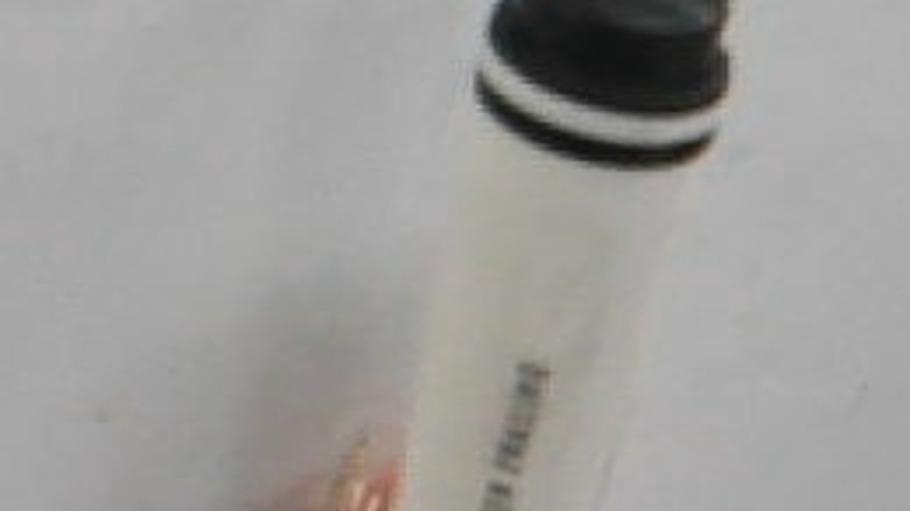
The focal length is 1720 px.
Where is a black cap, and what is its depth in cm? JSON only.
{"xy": [610, 22], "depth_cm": 10.1}
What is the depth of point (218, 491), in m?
0.15
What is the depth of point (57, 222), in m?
0.12
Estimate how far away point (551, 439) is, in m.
0.12
